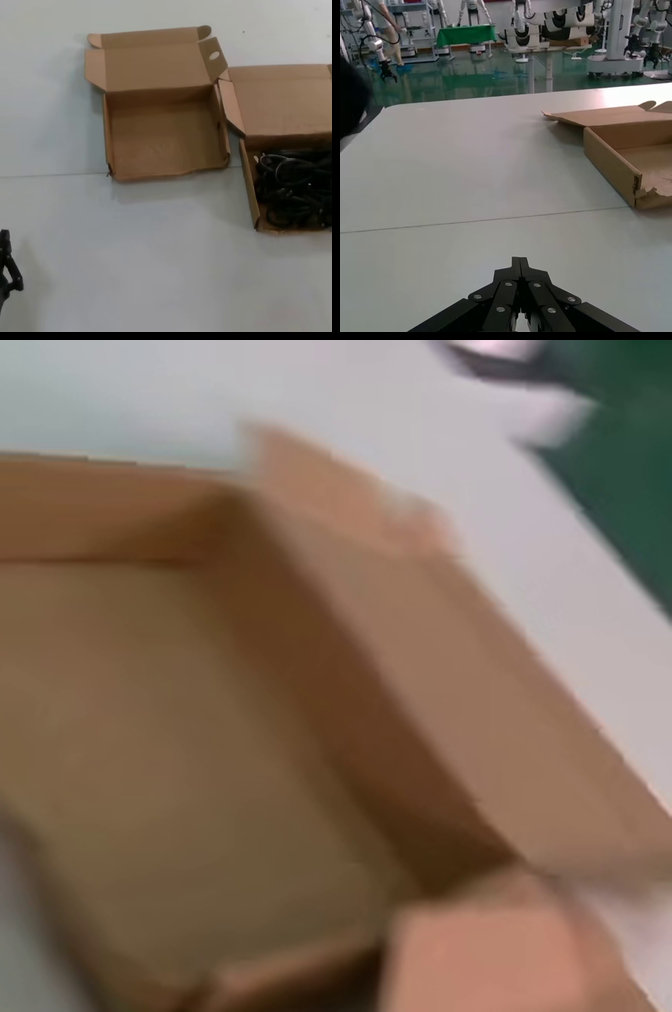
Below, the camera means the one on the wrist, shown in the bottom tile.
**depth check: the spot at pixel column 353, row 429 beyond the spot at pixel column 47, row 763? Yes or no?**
yes

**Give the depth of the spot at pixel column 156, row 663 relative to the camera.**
53.0 cm

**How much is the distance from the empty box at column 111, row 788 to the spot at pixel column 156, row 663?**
8.2 cm

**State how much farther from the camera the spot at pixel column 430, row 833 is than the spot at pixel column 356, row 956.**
10.3 cm

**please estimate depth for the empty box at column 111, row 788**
46.4 cm

